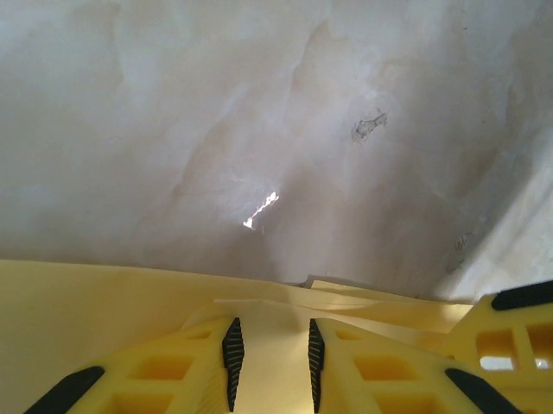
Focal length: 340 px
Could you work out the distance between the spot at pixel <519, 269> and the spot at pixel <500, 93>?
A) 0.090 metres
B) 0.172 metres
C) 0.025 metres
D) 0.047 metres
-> A) 0.090 metres
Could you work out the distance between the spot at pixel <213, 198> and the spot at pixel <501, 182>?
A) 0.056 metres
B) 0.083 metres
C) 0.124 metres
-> C) 0.124 metres
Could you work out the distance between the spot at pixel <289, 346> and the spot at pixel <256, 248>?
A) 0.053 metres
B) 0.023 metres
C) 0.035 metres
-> C) 0.035 metres
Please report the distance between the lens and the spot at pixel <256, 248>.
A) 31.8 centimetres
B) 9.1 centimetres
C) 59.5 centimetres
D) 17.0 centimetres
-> B) 9.1 centimetres
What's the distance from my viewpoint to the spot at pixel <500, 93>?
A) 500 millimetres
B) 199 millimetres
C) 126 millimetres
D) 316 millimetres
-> C) 126 millimetres
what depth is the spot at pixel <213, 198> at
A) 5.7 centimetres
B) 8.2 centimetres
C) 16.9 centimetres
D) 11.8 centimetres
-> B) 8.2 centimetres
